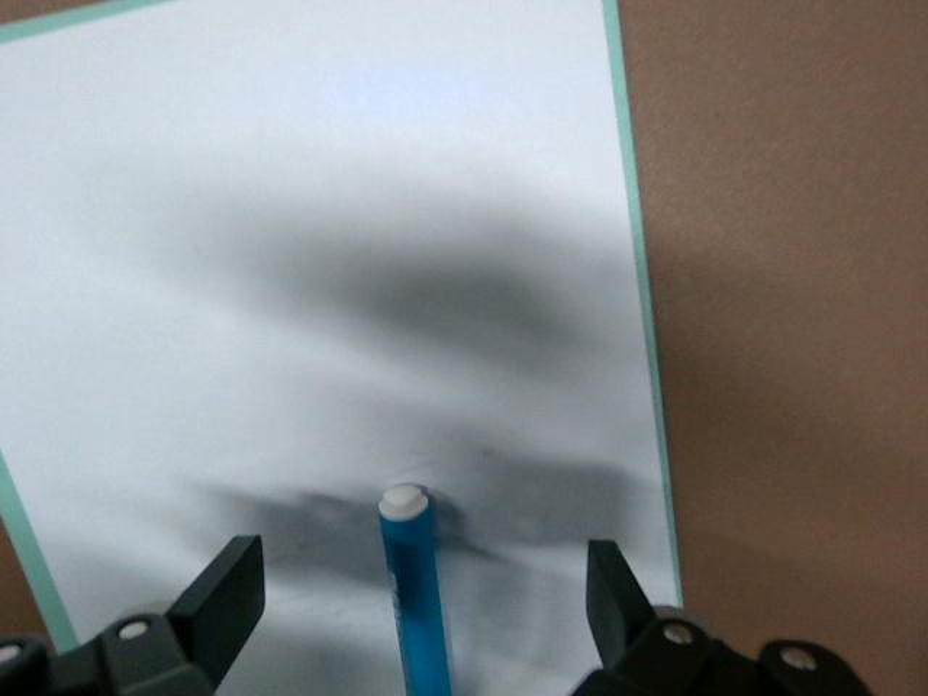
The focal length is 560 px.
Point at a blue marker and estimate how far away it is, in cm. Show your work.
Position in the image: (408, 528)
Edge pixels: (393, 593), (436, 588)
Size in pixels = √((436 - 393)² + (593 - 588)²) = 43 px
Physical size ≈ 1.4 cm
Depth = focal length × physical size / size in pixels = 560 × 1.4 / 43 = 18.2 cm
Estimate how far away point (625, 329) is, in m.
0.17
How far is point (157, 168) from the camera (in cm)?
16.1
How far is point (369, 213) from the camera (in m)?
0.16
